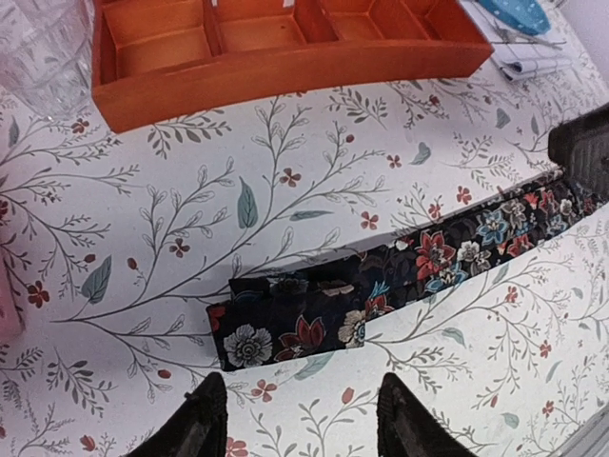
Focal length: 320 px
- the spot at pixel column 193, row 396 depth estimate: 7.6 centimetres.
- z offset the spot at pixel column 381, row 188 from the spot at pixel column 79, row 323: 6.4 centimetres.
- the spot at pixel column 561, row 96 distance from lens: 33.6 centimetres.
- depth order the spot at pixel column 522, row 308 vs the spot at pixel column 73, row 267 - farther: The spot at pixel column 522, row 308.
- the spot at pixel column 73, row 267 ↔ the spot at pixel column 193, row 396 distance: 15.8 centimetres.
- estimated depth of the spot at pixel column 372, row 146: 24.0 centimetres.
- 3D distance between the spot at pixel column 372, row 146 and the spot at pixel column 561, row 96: 35.5 centimetres.
